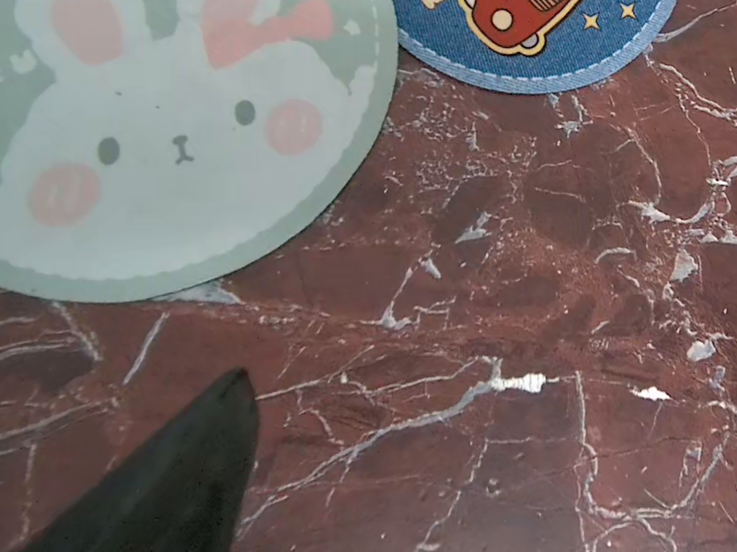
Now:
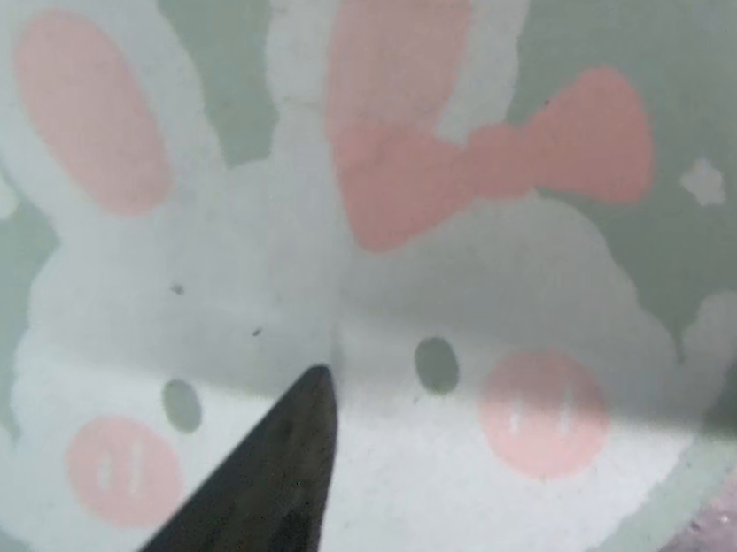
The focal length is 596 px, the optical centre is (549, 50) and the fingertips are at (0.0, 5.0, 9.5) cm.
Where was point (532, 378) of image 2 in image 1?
[288, 112]
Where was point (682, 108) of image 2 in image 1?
[342, 3]
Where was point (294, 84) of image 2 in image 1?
[189, 8]
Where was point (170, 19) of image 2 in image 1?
out of view
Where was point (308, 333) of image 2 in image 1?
[183, 106]
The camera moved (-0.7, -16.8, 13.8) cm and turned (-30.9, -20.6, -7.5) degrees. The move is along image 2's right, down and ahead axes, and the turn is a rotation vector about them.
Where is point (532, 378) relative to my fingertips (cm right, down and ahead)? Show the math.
Match in image 1: (288, 112)
Lens distortion: small
Without the rotation = (288, 112) rotated by (30.9, 20.6, 7.5) degrees = (524, -243)
Disparity in y = -243 - 378 = -621 px
Pixels from centre = -243 - 50 = -293 px
Depth = (focal length × move down - pixels from centre × move ahead) / disparity = (596 × (-16.8) - (-293) × 13.8) / (-621) = (-10012.8 - (-4043.4)) / (-621) = -5969.4 / (-621) = 9.6 cm
Right of the camera ≈ -0.3 cm
Down from the camera ≈ 4.9 cm
From the fingertips = (right, down, depth) - fingertips = (-0.3, 4.9, 9.6) - (0.0, 5.0, 9.5) = (-0.3, -0.1, 0.1) cm
Between the fingers? yes
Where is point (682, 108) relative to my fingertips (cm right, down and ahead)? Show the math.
Match in image 1: (342, 3)
Lens distortion: small
Without the rotation = (342, 3) rotated by (30.9, 20.6, 7.5) degrees = (582, -380)
Disparity in y = -380 - 108 = -488 px
Pixels from centre = -380 - 50 = -430 px
Depth = (focal length × move down - pixels from centre × move ahead) / disparity = (596 × (-16.8) - (-430) × 13.8) / (-488) = (-10012.8 - (-5934)) / (-488) = -4078.8 / (-488) = 8.4 cm
Right of the camera = (x - centre x) × depth / focal length = (682 - 549) × 8.4 / 596 = 1.9 cm
Down from the camera = (y - centre y) × depth / focal length = (108 - 50) × 8.4 / 596 = 0.8 cm
From the fingertips = (right, down, depth) - fingertips = (1.9, 0.8, 8.4) - (0.0, 5.0, 9.5) = (1.9, -4.2, -1.1) cm
Between the fingers? no
